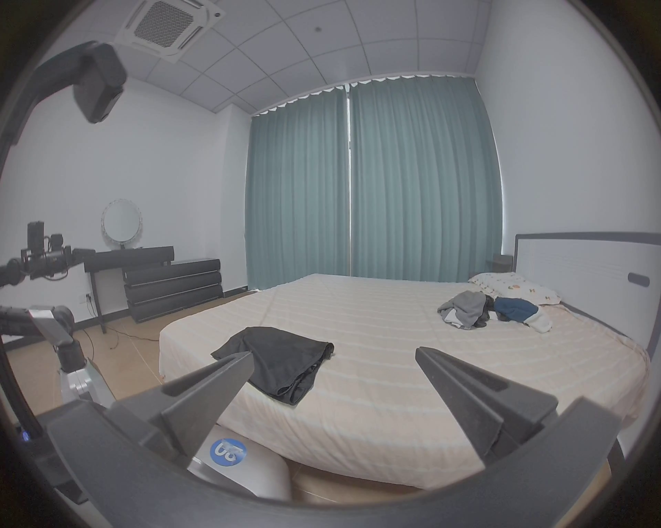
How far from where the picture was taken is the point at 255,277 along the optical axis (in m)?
2.676

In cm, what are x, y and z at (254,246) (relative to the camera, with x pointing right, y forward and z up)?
(-116.4, 259.5, 27.2)

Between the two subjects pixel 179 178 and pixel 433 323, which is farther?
pixel 179 178

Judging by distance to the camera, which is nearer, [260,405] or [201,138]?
[260,405]

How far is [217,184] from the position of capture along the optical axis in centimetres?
210.3

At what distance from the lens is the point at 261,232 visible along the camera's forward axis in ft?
8.227

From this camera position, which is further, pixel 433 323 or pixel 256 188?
pixel 256 188

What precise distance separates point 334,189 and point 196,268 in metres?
1.959

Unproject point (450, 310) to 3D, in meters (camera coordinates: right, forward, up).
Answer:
(0.521, 0.673, -0.198)

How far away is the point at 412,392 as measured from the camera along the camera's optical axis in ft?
1.097

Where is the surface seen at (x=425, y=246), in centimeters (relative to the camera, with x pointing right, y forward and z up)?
(98.8, 171.8, 18.5)

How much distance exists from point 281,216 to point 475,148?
8.190 ft

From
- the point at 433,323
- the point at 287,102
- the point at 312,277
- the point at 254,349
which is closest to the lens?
the point at 254,349

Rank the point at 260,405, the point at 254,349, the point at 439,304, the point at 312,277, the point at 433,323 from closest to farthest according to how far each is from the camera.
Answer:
1. the point at 260,405
2. the point at 254,349
3. the point at 433,323
4. the point at 439,304
5. the point at 312,277

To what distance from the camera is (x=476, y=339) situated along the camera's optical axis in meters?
0.514

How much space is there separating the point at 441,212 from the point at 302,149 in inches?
73.53

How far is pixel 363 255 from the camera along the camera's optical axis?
6.458 ft

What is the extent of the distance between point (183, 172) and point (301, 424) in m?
2.886

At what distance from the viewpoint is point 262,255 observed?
100.78 inches

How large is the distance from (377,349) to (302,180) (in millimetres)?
2169

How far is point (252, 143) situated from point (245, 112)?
59.4 centimetres

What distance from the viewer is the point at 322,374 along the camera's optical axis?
0.422 m

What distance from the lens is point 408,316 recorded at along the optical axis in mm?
788
